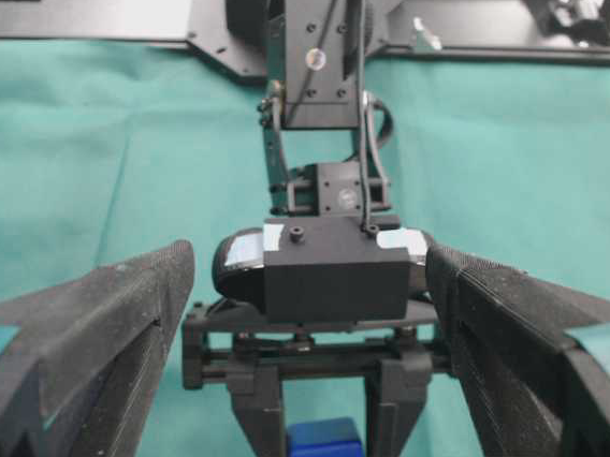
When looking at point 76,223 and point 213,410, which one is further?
point 76,223

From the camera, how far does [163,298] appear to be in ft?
0.459

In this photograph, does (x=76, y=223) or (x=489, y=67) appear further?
(x=489, y=67)

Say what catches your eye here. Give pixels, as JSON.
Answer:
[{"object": "block", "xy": [324, 442]}]

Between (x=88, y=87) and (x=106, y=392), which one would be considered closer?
(x=106, y=392)

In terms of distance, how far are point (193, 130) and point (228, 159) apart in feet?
0.157

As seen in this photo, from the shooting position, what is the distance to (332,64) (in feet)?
0.942

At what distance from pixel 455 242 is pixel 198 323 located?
0.304 metres

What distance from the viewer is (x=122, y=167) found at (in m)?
0.576

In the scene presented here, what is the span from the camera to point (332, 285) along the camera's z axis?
232mm

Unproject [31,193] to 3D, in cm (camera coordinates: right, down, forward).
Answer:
(-22.2, -2.8, 55.4)

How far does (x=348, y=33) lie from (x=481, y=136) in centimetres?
35.9

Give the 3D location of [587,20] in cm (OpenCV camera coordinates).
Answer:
(30.3, -22.3, 73.0)

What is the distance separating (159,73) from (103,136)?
9.6 centimetres

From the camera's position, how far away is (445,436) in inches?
17.03

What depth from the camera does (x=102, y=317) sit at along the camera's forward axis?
0.107 m

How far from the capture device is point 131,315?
12.0 cm

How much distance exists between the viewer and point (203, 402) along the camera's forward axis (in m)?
0.443
